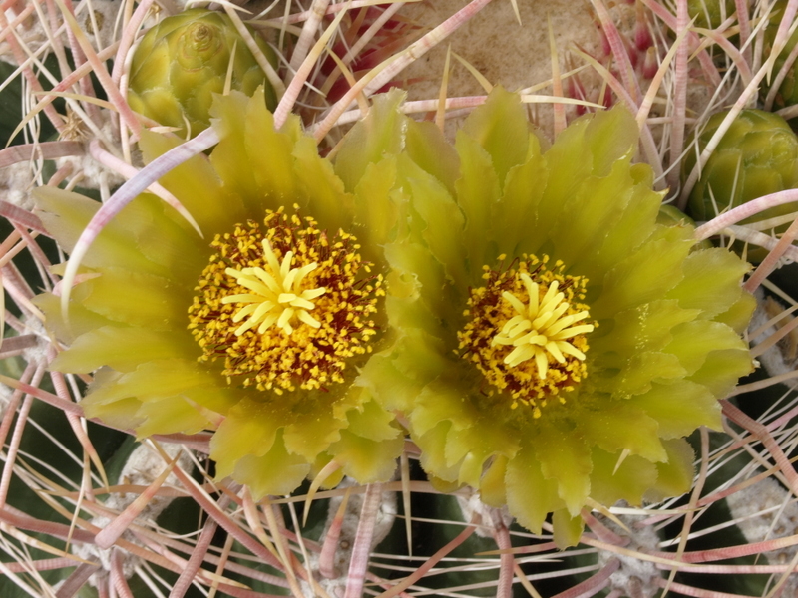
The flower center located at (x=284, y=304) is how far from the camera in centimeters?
14
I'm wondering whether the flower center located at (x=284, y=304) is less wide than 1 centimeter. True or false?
False.
